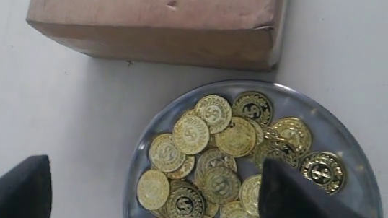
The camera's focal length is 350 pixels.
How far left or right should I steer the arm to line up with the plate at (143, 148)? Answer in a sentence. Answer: The lateral shift required before the jaws line up with the plate at (143, 148) is 1.3 centimeters left.
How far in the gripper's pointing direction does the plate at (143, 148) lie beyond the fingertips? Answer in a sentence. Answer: Along the tool axis, the plate at (143, 148) sits beyond the tool tip by 19.1 centimeters.
